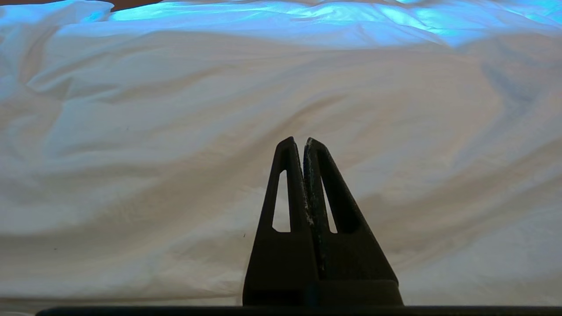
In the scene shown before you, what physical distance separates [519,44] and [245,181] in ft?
1.938

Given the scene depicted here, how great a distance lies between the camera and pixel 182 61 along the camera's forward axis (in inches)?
17.18

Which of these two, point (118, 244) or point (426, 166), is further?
point (426, 166)

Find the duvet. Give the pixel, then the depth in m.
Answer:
(219, 109), 0.370 m

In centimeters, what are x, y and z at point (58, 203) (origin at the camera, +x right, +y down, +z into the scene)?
(-21.6, 4.5, 26.8)

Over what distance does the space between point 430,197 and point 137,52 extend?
0.473 meters

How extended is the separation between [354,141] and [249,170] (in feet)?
0.429

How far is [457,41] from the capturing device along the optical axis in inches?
22.79

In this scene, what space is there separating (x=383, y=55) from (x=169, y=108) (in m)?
0.343

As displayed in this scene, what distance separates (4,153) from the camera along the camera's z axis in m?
0.314

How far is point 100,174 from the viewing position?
1.028ft

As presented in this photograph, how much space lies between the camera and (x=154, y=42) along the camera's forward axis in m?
0.476

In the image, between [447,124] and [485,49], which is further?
[485,49]

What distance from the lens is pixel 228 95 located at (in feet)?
1.257

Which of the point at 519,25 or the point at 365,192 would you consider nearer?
the point at 365,192

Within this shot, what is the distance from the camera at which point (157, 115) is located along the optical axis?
379mm

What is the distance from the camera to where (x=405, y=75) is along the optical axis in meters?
0.397

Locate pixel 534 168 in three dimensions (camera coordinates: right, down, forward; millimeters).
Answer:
(272, 13, 299)
